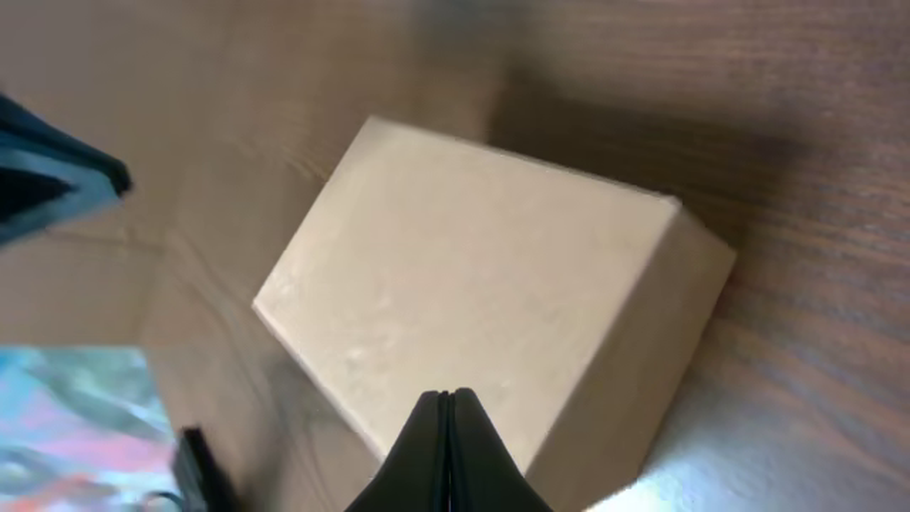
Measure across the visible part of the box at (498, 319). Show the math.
Actual span ≈ 23.6 cm
Opposite edges: (283, 255), (681, 373)
Apparent span = √((681 − 283)² + (373 − 255)²) = 415 px
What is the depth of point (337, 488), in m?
0.405
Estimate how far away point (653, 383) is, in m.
0.206
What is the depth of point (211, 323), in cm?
64.7
